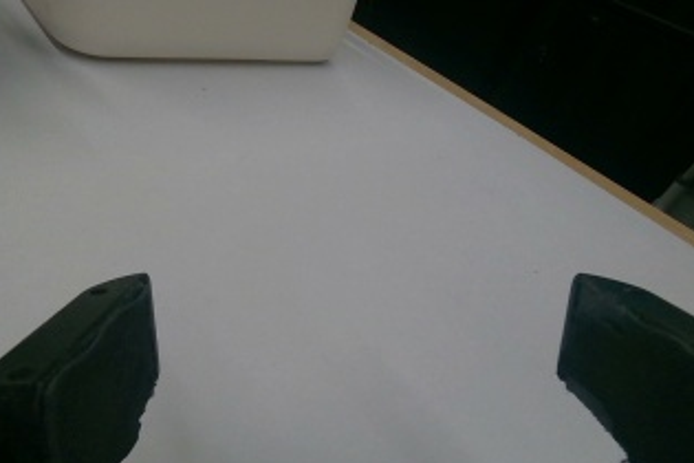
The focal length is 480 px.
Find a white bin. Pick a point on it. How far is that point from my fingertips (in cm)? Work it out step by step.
Where the fingertips would meet: pixel (356, 292), depth ~ 11.2 cm
White bin: pixel (232, 29), depth ~ 35.0 cm
Ahead = object depth - fingertip depth = 35.0 - 11.2 = 23.8 cm
Right of the fingertips ~ -7.2 cm
Down from the fingertips ~ -17.8 cm
Total distance = sqrt(ahead**2 + right**2 + down**2) = sqrt(23.8**2 + (-7.2)**2 + (-17.8)**2) = 30.6 cm
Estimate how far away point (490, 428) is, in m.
0.183
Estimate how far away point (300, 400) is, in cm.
16.9
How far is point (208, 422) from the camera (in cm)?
15.4
